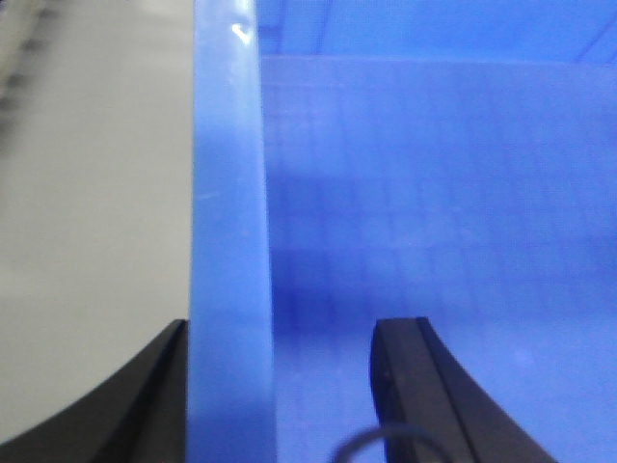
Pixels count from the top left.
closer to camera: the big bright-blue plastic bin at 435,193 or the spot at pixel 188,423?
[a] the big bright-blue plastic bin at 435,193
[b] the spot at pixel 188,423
b

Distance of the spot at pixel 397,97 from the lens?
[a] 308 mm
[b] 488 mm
a

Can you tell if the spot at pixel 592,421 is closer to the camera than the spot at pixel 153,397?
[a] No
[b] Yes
a

